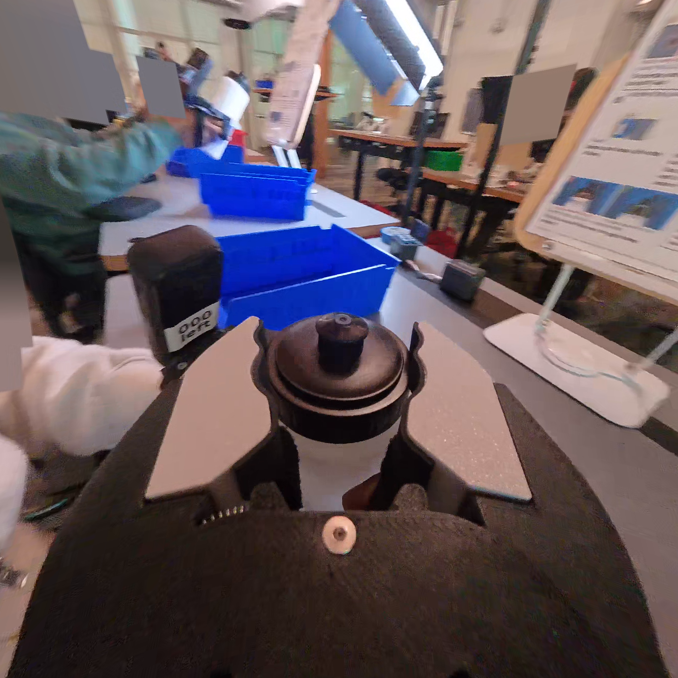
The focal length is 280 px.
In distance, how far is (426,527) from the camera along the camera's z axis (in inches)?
2.02

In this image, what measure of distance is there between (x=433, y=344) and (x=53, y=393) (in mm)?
321

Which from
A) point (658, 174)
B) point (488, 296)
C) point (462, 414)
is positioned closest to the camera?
point (462, 414)

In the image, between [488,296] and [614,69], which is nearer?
[614,69]

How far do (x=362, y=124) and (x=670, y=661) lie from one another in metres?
3.631

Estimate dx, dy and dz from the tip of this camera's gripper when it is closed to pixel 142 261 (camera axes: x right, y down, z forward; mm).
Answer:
(-92, -29, -9)

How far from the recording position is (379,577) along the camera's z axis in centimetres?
4.5

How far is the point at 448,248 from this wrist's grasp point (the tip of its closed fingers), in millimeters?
2253

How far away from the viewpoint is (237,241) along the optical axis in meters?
0.509

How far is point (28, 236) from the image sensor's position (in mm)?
714

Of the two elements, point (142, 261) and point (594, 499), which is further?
point (142, 261)

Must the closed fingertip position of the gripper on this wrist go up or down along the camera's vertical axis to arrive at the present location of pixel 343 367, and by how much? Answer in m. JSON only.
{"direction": "down", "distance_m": 0.020}

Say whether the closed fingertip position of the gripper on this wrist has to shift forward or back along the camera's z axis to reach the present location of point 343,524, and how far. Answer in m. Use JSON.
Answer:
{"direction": "back", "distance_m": 0.093}

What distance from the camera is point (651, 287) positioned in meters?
0.329

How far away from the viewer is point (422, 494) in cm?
6.0

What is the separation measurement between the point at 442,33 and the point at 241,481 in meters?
6.612

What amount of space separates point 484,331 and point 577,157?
266mm

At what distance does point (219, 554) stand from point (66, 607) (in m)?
0.024

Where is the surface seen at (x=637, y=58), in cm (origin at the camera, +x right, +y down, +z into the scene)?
(34.6, -32.4, 32.9)

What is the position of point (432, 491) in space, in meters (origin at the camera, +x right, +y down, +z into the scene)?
(0.022, 0.036, 0.067)

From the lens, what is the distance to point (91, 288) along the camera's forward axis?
2.881 feet

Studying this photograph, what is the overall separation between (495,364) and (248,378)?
17.53 inches

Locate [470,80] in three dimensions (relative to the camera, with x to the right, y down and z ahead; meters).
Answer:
(2.006, -3.956, 4.350)

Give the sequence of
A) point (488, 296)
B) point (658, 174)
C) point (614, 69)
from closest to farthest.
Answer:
point (658, 174), point (614, 69), point (488, 296)

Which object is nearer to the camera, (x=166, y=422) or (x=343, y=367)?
(x=166, y=422)

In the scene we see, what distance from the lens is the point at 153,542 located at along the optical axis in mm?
52

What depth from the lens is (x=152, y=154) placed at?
675 millimetres
